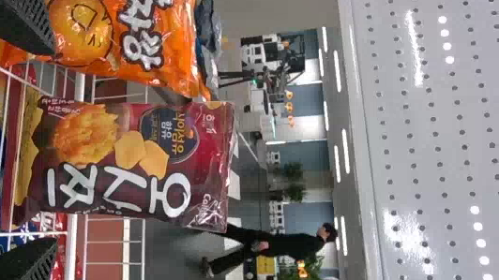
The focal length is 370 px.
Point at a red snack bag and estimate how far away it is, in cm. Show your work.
Pixel: (130, 160)
Edge pixels: (23, 155), (229, 167)
Apparent size = √((229 - 23)² + (167 - 155)²) = 206 px
Actual size ≈ 22.4 cm
Distance = focal length × actual size / apparent size = 370 × 22.4 / 206 = 40.2 cm
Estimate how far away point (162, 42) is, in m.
0.44
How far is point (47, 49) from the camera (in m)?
0.15
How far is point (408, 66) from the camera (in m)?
0.41
